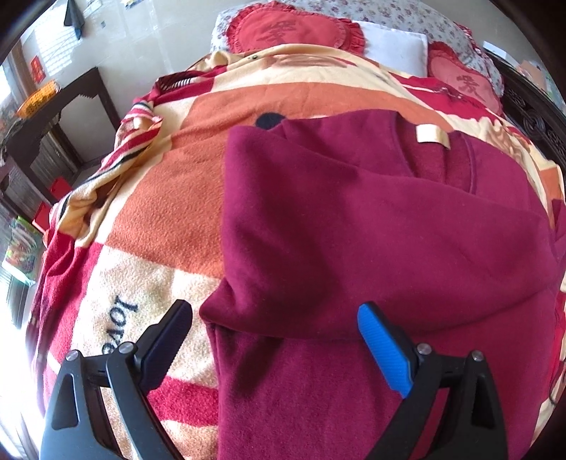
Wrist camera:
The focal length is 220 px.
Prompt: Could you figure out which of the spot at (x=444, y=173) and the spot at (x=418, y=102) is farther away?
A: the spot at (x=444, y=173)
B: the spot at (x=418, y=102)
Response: B

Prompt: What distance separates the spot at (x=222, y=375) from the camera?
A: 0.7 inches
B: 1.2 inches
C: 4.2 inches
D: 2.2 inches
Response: C

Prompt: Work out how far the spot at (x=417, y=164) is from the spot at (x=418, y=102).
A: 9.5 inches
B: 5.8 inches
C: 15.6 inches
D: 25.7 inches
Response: B

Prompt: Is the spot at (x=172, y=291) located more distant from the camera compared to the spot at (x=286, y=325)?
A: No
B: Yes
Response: B

